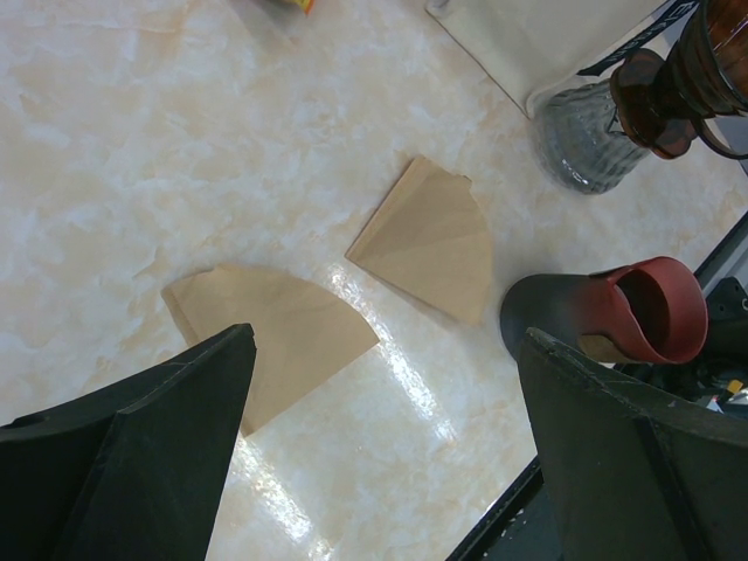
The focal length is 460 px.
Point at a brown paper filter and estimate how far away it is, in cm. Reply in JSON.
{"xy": [310, 333], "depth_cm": 32.3}
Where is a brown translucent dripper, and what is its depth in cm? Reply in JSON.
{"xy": [666, 99], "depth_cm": 35.0}
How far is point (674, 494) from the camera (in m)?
0.068
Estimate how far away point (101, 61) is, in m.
0.316
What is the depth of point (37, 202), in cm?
28.8
